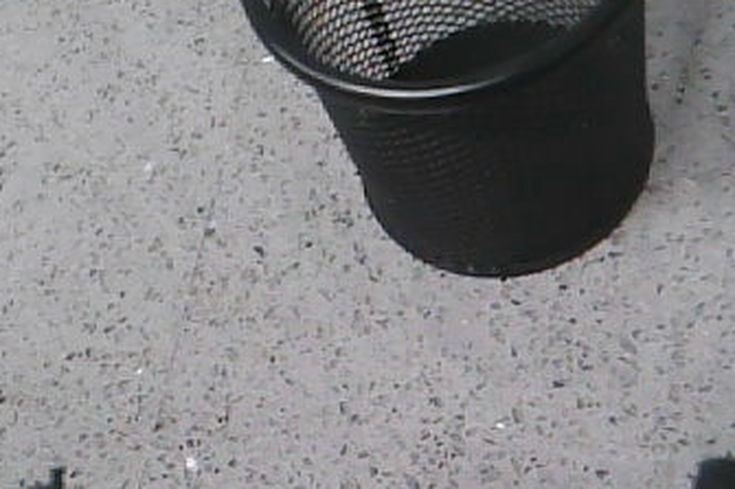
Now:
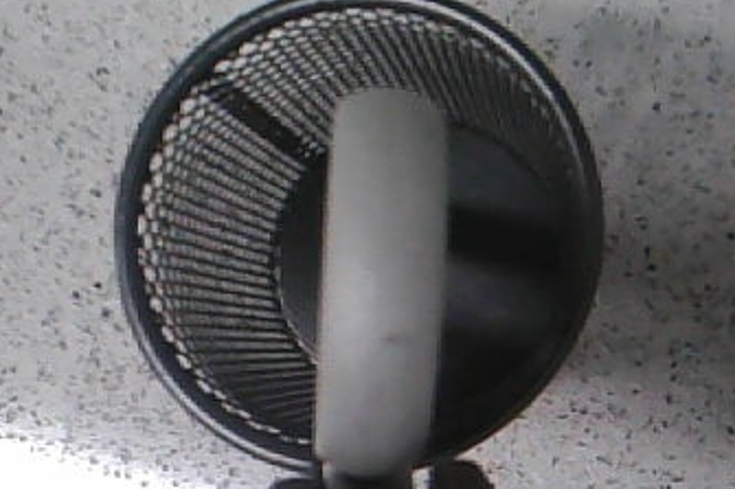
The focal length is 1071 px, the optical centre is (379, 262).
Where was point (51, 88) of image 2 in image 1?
[153, 61]
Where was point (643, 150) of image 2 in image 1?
[694, 17]
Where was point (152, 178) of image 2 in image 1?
out of view
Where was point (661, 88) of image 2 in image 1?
out of view
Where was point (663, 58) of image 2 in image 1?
out of view
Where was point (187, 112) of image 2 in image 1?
out of view
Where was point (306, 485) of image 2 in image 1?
on the gripper
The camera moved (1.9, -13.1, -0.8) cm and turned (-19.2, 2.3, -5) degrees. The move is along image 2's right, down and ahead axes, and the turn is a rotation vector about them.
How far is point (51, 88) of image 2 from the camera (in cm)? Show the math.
Match in image 1: (153, 61)
Lens distortion: small
Without the rotation = (153, 61) rotated by (19.2, -2.3, 5) degrees = (111, -381)
Shift in y = -381 - 88 = -469 px
Pixels from centre = -381 - 262 = -643 px
Depth = (focal length * move down - pixels from centre * move ahead) / shift = (1071 * (-13.1) - (-643) * (-0.8)) / (-469) = (-14030.1 - 514.4) / (-469) = -14544.5 / (-469) = 31.0 cm
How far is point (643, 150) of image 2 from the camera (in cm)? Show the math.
Match in image 1: (694, 17)
Lens distortion: small
Without the rotation = (694, 17) rotated by (19.2, -2.3, 5) degrees = (729, -370)
Shift in y = -370 - 150 = -520 px
Pixels from centre = -370 - 262 = -632 px
Depth = (focal length * move down - pixels from centre * move ahead) / shift = (1071 * (-13.1) - (-632) * (-0.8)) / (-520) = (-14030.1 - 505.6) / (-520) = -14535.7 / (-520) = 28.0 cm
